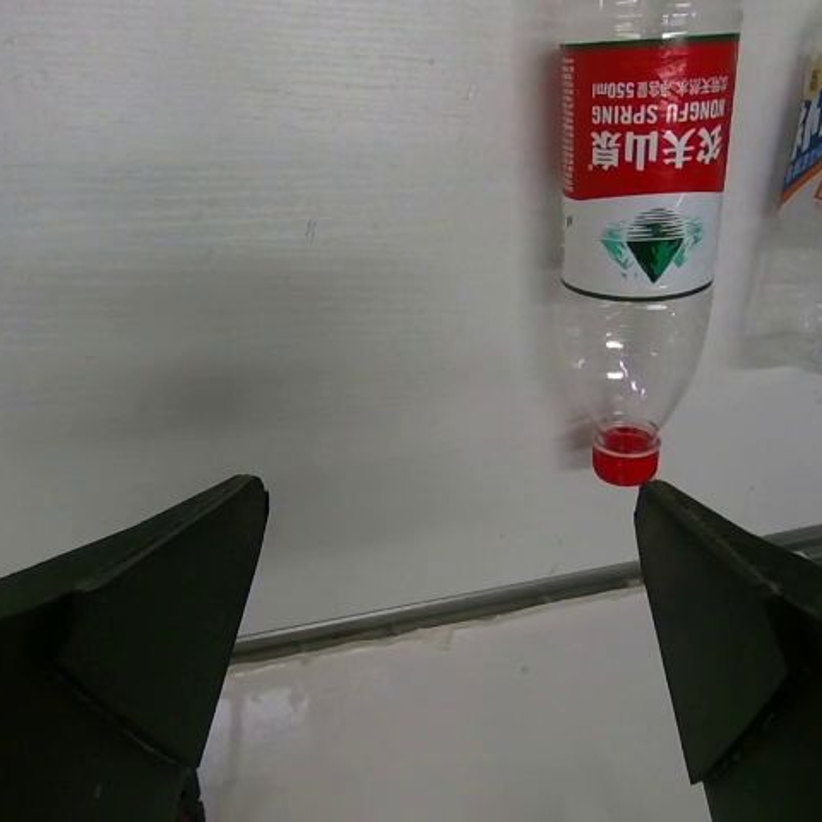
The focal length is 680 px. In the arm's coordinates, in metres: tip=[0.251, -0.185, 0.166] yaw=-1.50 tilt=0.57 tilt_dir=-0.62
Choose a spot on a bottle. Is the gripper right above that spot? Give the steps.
Bottle: pixel (648, 67)
Going straight down, the gripper lands at: (319, 307)
Gap right in the image: about 0.107 m
Gap up in the image: about 0.088 m
Image right, in the arm's axes = (cos(yaw), sin(yaw)) = (cos(-1.50), sin(-1.50)) = (0.071, -0.997)
Image up, in the arm's axes = (-sin(yaw), cos(yaw)) = (0.997, 0.071)
Move = gap right * image right + gap up * image up = 0.107 * (0.071, -0.997) + 0.088 * (0.997, 0.071) = (0.095, -0.100) m
Goal = tip + move = (0.251, -0.185) + (0.095, -0.100) = (0.346, -0.285) m
Distance to move = sqrt(0.095^2 + (-0.100)^2) = 0.138 m
Lined up (within 0.02 m)? 0.138 >= 0.02, so no
